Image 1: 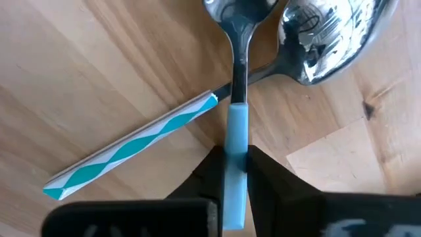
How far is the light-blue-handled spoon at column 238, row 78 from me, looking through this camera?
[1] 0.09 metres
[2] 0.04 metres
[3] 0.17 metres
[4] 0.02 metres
1
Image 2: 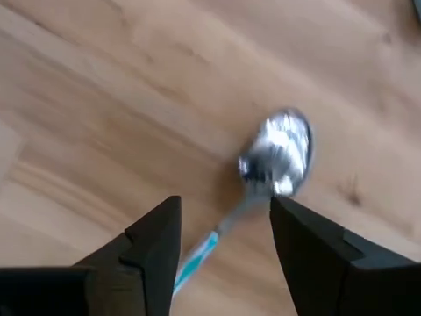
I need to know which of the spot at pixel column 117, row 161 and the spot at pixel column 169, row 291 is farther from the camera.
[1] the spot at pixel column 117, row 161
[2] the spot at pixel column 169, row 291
1
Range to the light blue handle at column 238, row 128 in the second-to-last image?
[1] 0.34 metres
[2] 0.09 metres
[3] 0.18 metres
2
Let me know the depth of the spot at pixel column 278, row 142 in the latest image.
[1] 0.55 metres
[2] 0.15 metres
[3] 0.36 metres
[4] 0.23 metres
2
